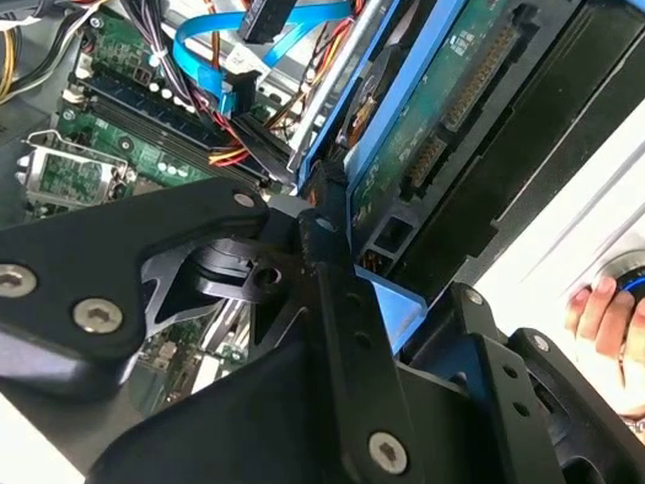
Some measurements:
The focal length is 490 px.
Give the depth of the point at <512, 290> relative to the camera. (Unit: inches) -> 17.2
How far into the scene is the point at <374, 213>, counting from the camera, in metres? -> 0.121
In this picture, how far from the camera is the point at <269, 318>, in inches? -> 4.3
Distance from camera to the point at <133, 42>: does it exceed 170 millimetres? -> Yep.
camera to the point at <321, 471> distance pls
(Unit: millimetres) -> 64
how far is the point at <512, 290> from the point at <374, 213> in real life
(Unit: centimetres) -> 35.9
